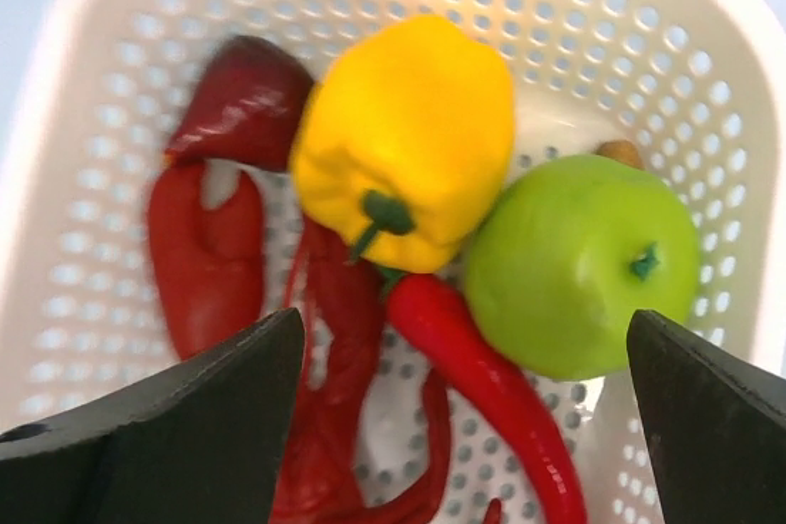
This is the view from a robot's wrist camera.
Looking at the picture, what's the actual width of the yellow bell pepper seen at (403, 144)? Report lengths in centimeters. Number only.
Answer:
6.8
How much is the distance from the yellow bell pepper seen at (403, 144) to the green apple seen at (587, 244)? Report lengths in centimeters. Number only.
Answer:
6.6
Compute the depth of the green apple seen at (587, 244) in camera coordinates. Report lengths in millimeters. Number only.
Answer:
183
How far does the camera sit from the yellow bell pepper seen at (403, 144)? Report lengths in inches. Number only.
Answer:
6.8
